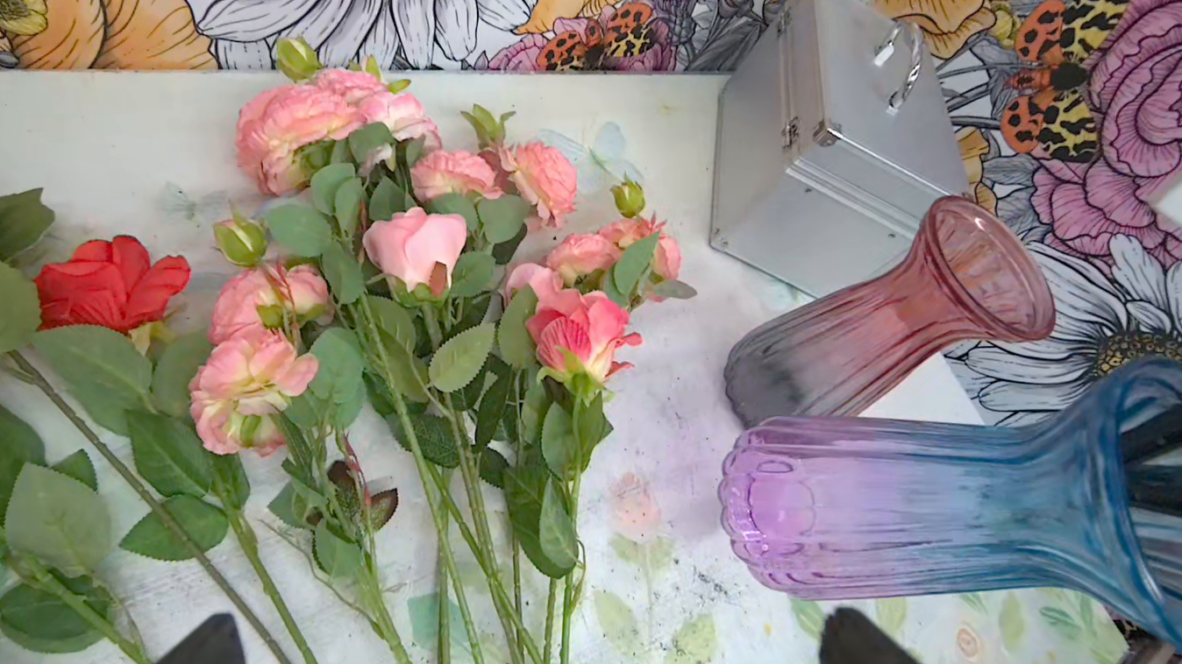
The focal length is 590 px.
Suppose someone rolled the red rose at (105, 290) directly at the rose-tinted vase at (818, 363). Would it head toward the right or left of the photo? right
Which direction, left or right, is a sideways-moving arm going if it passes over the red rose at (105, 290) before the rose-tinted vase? right
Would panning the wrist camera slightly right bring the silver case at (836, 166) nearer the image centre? yes
